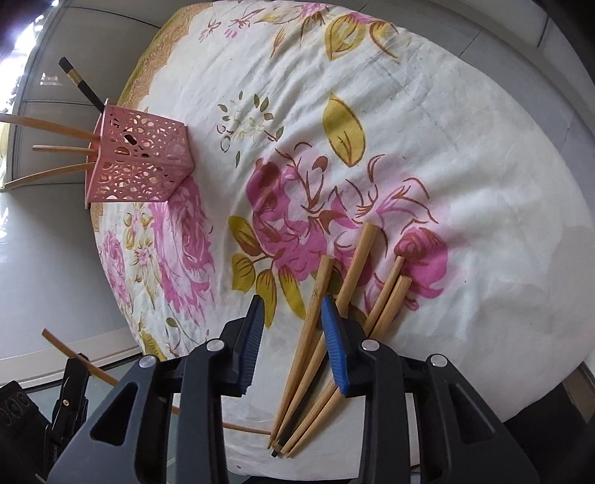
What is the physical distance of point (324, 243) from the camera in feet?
0.456

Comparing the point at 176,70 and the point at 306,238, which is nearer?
the point at 306,238

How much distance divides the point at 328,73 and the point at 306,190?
85 mm

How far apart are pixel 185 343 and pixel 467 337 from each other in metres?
0.285

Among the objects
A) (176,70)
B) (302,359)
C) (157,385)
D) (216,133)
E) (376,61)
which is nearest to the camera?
(157,385)

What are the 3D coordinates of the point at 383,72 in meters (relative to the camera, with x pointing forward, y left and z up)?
(0.103, -0.055, 0.107)

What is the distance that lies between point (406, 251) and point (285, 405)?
0.158 meters

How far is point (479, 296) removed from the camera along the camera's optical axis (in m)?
0.091

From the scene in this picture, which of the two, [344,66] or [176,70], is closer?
[344,66]

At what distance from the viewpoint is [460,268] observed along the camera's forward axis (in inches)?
3.83

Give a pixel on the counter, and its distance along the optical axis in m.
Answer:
(483, 186), 0.085 m

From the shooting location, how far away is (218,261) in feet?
0.630

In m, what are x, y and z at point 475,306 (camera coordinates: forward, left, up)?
(0.092, -0.099, -0.033)

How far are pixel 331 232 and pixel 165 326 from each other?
0.269m

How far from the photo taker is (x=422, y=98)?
0.310 ft

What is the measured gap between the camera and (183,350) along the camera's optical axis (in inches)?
9.84

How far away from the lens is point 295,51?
0.131m

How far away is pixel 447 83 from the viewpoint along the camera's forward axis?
84 millimetres
